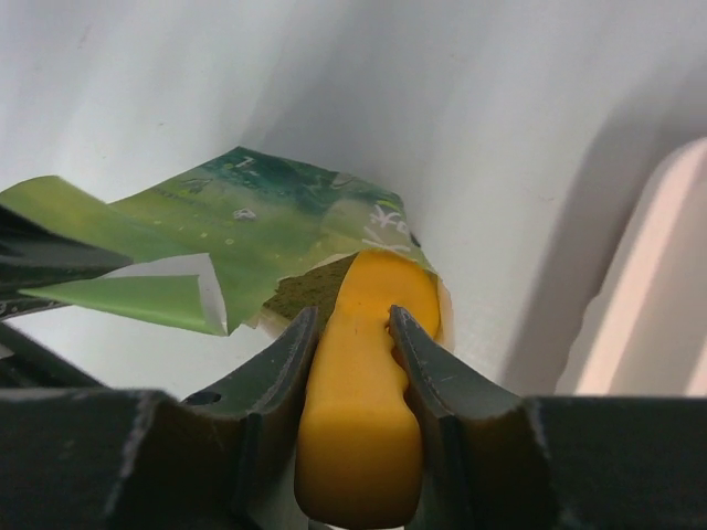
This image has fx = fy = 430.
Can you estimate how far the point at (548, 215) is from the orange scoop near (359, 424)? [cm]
roughly 38.3 centimetres
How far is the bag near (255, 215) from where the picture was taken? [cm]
roughly 27.1 centimetres
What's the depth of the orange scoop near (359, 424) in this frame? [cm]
roughly 7.9 centimetres
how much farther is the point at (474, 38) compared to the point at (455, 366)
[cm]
roughly 31.4 centimetres
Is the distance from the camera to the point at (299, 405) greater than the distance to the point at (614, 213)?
no
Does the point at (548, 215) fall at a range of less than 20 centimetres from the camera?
no
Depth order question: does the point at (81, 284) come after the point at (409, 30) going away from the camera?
no
